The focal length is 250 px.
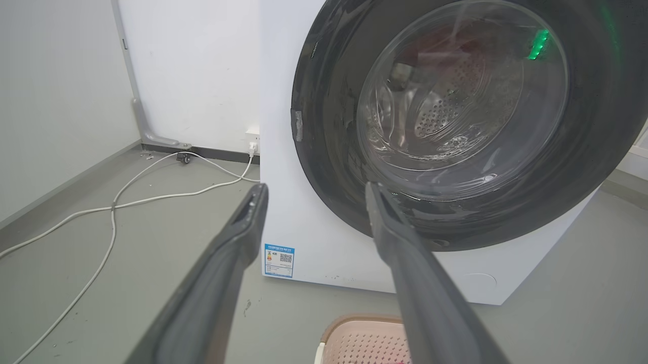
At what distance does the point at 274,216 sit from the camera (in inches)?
19.50

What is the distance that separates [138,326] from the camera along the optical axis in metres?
0.515

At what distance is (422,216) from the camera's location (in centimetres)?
44.2

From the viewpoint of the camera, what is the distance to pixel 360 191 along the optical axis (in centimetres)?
42.7
